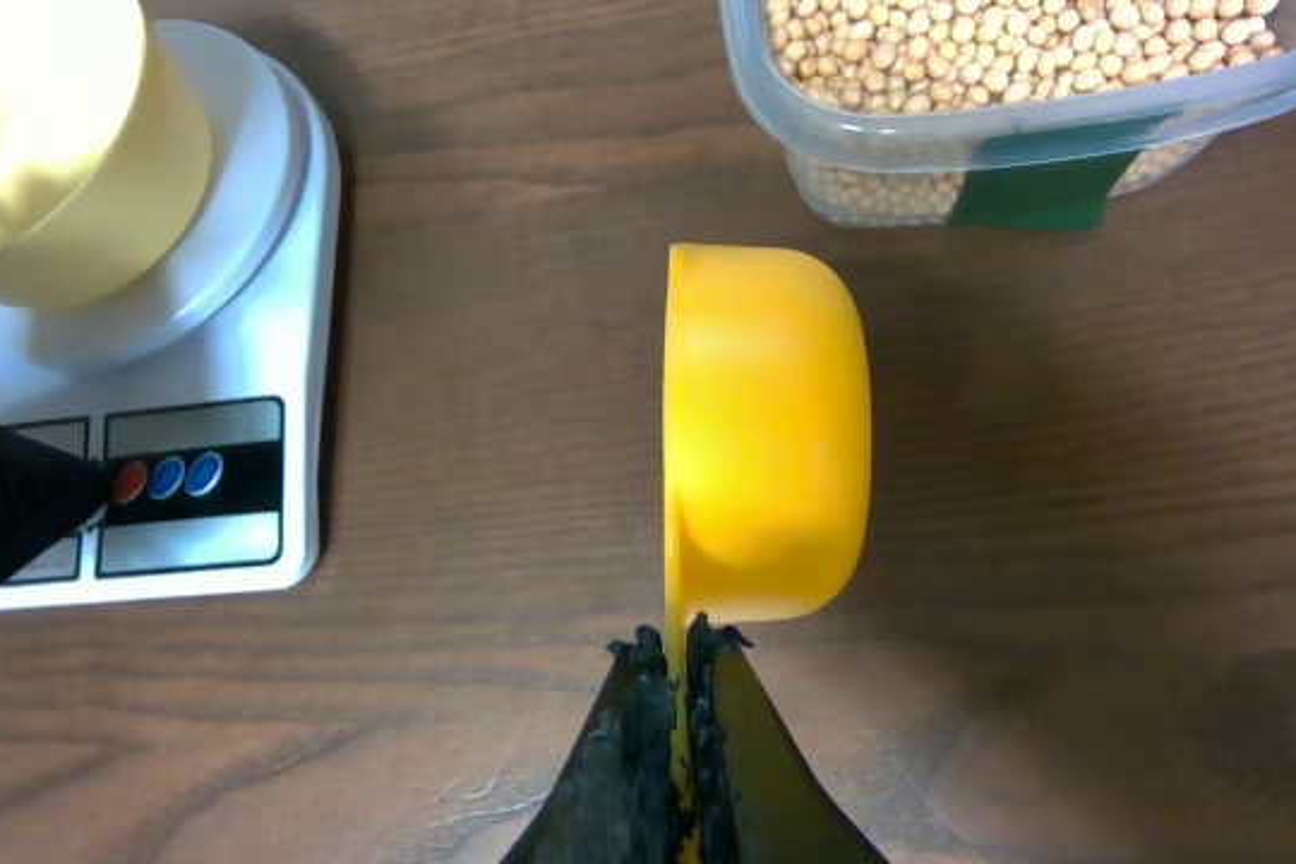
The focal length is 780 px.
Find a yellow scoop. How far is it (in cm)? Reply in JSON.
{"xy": [769, 404], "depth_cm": 10.5}
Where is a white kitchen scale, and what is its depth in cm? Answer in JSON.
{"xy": [162, 380], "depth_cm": 26.6}
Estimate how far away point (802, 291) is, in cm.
11.6
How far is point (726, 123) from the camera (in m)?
0.29
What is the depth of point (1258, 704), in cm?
20.6
